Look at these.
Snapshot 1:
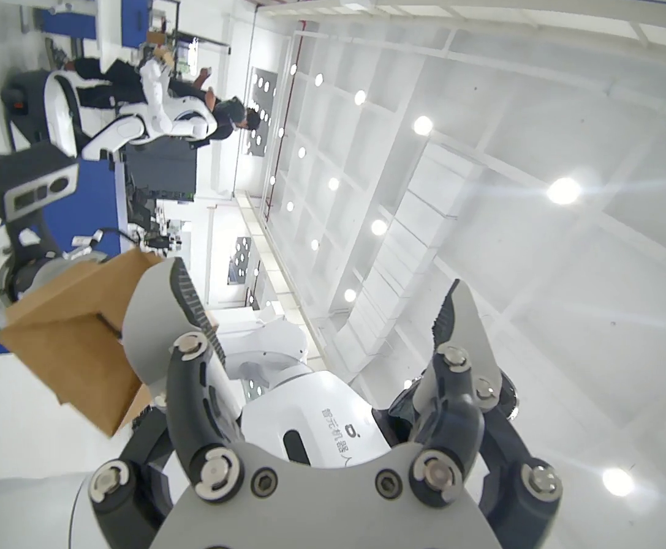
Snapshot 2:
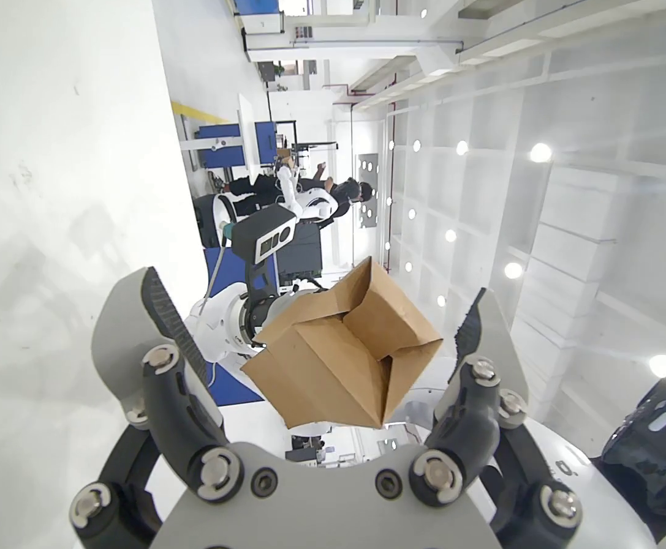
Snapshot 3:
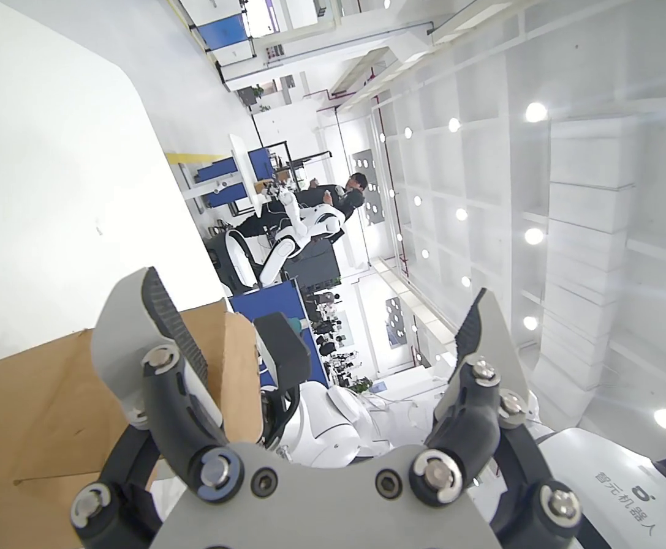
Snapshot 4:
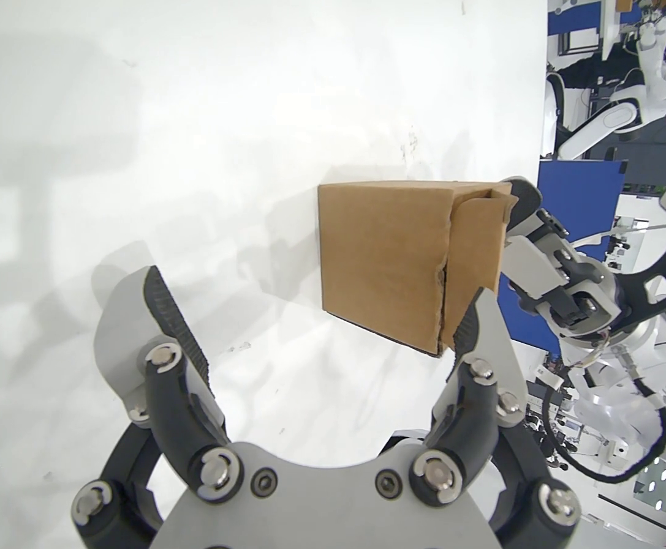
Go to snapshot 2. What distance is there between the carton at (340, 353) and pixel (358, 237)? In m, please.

Looks like 7.22 meters.

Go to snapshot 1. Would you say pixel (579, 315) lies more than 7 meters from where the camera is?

no

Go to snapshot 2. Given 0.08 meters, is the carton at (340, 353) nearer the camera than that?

no

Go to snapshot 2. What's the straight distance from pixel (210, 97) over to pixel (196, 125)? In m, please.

It comes to 0.93 meters.

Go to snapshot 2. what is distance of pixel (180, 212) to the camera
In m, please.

About 0.55 meters.

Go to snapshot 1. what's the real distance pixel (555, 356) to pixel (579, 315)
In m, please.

They're about 0.83 meters apart.

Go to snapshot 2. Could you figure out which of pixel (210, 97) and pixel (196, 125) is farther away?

That would be pixel (210, 97).

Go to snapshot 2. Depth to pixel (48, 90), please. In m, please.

Approximately 0.25 meters.

